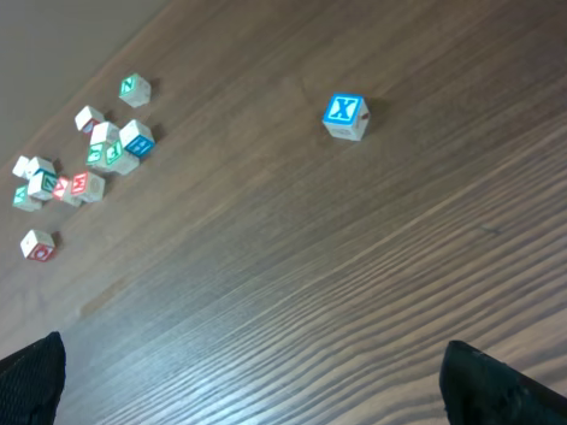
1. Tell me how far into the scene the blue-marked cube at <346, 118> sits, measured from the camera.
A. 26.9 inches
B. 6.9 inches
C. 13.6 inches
C
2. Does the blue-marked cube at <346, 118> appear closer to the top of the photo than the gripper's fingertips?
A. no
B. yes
B
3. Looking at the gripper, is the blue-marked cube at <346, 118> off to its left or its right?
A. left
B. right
B
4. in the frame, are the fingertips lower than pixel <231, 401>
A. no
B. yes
A
